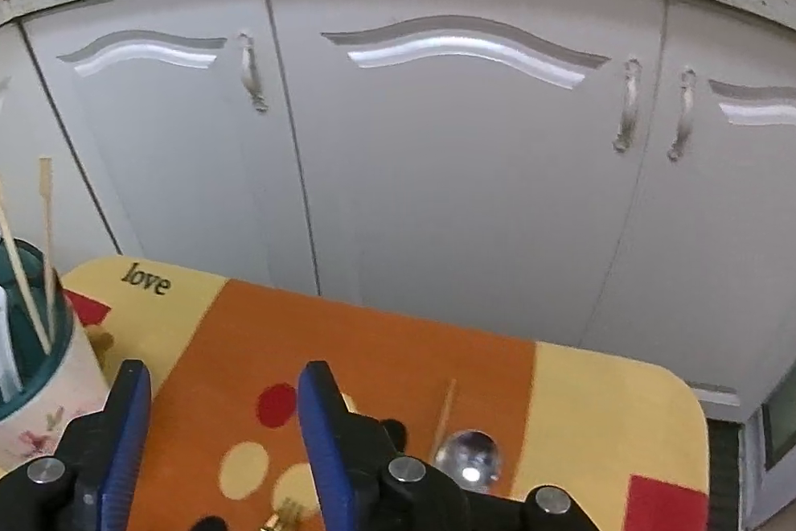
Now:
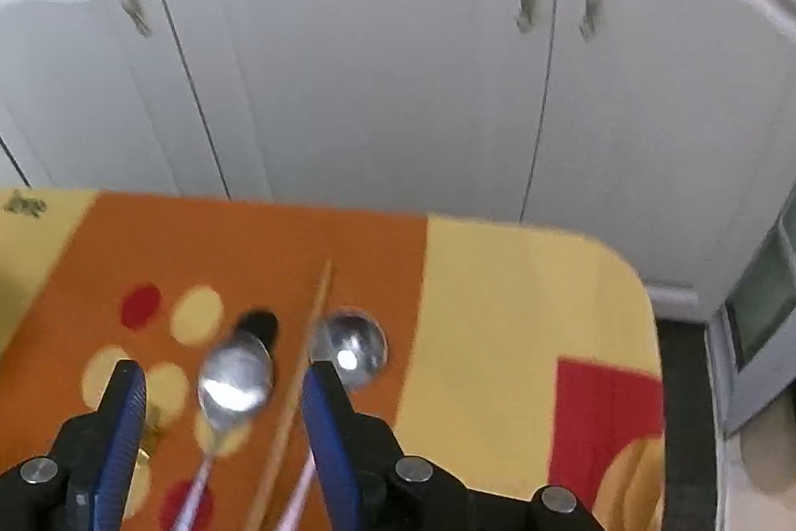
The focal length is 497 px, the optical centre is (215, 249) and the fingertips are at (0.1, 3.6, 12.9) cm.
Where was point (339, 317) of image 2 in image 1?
[469, 438]
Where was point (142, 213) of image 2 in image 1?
[273, 308]
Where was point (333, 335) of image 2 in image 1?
[462, 454]
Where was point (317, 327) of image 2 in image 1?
[443, 442]
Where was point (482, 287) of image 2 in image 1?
[577, 412]
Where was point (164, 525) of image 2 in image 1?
out of view
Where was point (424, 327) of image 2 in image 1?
[529, 446]
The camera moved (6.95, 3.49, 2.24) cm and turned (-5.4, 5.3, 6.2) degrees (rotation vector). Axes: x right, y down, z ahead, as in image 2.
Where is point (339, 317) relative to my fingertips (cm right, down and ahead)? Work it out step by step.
Same point in image 1: (469, 438)
Lens distortion: too large to triangulate
Estimated depth ≈ 25.0 cm
Right of the camera ≈ 6.4 cm
Down from the camera ≈ 3.5 cm
Offset = (right, down, depth) - fingertips = (6.4, 3.5, 25.0) - (0.1, 3.6, 12.9) = (6.3, -0.1, 12.1) cm
Between the fingers? no
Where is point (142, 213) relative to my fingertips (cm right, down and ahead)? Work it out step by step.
Same point in image 1: (273, 308)
Lens distortion: small
Without the rotation = (273, 308) rotated by (5.4, -5.3, -6.2) degrees = (230, 257)
Disparity in x = 230 - 142 = 88 px
Pixels from centre = 230 - 215 = 15 px
Depth = (focal length · move right - pixels from centre · move ahead) / disparity = (497 · 6.95 - 15 · 2.24) / 88 = (3454.15 - 33.6) / 88 = 3420.55 / 88 = 38.9 cm
Right of the camera = (x - centre x) · depth / focal length = (142 - 215) · 38.9 / 497 = -5.7 cm
Down from the camera = (y - centre y) · depth / focal length = (213 - 249) · 38.9 / 497 = -2.8 cm
Offset = (right, down, depth) - fingertips = (-5.7, -2.8, 38.9) - (0.1, 3.6, 12.9) = (-5.8, -6.4, 26.0) cm
Between the fingers? no
